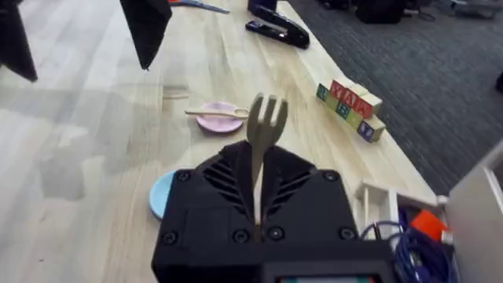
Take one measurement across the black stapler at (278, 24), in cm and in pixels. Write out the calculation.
Physical size ≈ 5.8 cm
Edge pixels: (274, 38), (282, 16)
Apparent size = √((282 − 274)² + (38 − 16)²) = 23 px
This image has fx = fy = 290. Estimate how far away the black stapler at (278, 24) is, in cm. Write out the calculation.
Distance = focal length × physical size ÷ apparent size = 290 × 5.8 ÷ 23 = 73.1 cm
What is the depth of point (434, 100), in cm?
226.7
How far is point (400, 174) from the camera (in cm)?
45.5
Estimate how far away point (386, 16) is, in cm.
341.1
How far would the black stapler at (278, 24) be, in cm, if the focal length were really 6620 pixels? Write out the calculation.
Distance = focal length × physical size ÷ apparent size = 6620 × 5.8 ÷ 23 = 1669.4 cm
